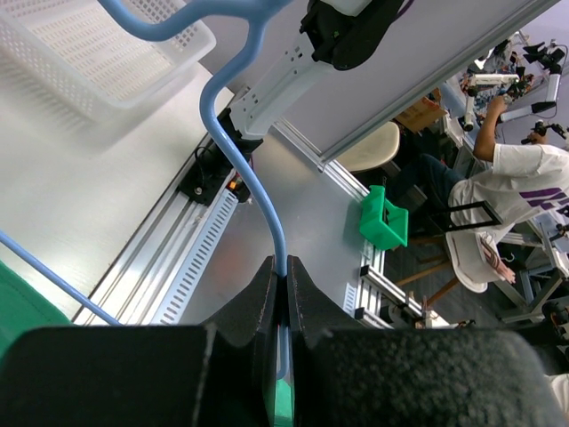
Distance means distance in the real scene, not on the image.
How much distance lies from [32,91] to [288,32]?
528 millimetres

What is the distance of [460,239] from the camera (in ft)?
7.44

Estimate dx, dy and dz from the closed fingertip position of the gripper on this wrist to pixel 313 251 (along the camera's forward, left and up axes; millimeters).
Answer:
(681, -66, -59)

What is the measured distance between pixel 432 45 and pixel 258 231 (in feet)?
1.79

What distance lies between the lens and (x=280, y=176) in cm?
85.9

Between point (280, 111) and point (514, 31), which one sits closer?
point (280, 111)

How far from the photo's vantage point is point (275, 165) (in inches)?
34.06

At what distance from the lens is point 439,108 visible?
1823mm

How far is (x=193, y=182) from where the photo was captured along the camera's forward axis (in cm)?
66.6

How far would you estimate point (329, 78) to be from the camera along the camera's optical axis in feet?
2.78

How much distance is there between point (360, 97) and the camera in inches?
33.93

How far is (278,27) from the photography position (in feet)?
2.60

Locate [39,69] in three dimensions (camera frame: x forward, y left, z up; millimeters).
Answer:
(536, 383, 232)

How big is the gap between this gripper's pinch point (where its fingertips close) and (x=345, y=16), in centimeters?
38.6

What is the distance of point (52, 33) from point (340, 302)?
0.78 meters

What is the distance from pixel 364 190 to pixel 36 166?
848mm

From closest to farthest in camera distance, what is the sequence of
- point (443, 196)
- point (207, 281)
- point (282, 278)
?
point (282, 278), point (207, 281), point (443, 196)

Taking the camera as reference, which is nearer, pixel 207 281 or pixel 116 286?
pixel 116 286

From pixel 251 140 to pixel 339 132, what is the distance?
406 mm

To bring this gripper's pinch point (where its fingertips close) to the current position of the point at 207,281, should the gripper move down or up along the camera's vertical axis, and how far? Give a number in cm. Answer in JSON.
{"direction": "down", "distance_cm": 9.2}

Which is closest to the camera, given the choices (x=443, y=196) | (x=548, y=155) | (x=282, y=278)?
(x=282, y=278)

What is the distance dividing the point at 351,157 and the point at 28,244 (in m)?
1.22

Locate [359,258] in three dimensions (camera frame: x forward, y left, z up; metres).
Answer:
(0.939, -0.197, -0.106)

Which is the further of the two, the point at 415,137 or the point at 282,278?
the point at 415,137

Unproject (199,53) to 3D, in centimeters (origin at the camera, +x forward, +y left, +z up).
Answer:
(68.1, 17.1, 32.4)

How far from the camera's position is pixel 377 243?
99.7 centimetres

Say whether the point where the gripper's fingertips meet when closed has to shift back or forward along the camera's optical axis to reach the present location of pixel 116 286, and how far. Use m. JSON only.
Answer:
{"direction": "forward", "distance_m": 0.359}
